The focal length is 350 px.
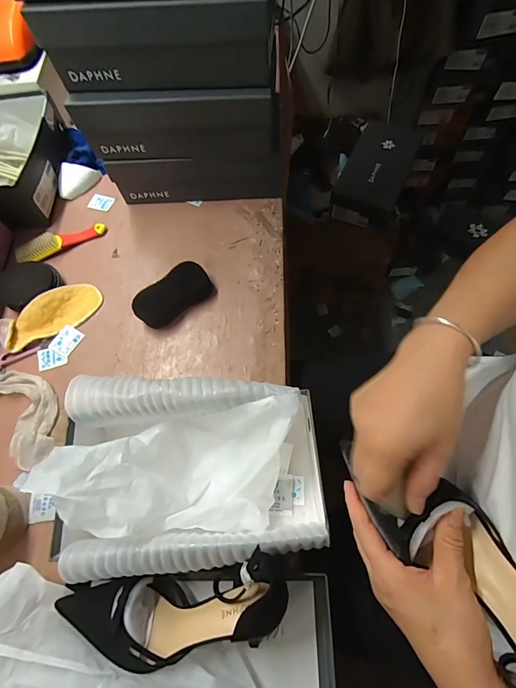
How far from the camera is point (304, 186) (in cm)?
108.8

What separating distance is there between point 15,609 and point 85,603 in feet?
0.223

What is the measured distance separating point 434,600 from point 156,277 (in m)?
0.559

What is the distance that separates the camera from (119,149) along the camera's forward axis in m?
0.566

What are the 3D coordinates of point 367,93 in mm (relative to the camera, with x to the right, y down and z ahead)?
(324, -741, 1034)

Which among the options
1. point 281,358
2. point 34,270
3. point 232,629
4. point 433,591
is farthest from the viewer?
point 34,270

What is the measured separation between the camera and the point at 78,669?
1.127 ft

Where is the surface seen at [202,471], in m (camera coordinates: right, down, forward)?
(-0.073, 0.167, 0.462)

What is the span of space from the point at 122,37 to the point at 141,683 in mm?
724

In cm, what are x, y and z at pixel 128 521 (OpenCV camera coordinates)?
(-13.2, 18.1, 36.1)

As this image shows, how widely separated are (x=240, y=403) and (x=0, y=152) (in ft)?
2.324

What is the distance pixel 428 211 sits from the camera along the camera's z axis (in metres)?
1.459

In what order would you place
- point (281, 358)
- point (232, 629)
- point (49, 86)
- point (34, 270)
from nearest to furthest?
point (232, 629)
point (281, 358)
point (34, 270)
point (49, 86)

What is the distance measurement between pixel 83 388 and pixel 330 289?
103.9cm

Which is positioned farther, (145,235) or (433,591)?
(145,235)

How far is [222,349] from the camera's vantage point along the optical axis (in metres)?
0.546

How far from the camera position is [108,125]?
529 mm

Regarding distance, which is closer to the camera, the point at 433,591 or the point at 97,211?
the point at 433,591

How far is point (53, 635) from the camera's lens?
1.195ft

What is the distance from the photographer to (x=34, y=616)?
0.378m

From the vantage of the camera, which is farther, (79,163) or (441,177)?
(441,177)

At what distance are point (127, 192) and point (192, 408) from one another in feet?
1.469

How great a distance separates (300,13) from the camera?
0.834 metres
